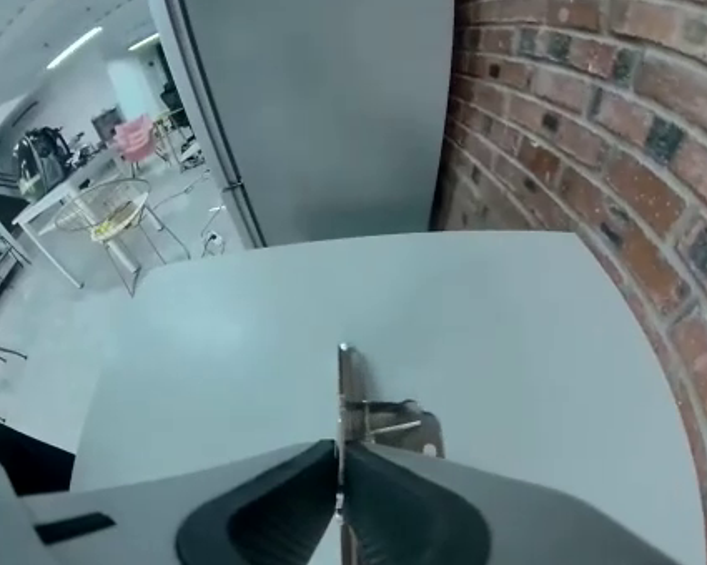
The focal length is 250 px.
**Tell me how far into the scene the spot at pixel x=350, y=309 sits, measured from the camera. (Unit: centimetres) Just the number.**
23.4

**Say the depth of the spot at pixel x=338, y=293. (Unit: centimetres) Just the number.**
24.7

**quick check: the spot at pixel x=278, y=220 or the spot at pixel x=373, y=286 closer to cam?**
spot at pixel x=373, y=286

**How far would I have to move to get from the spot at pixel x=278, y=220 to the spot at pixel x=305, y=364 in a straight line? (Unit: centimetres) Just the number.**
54.3

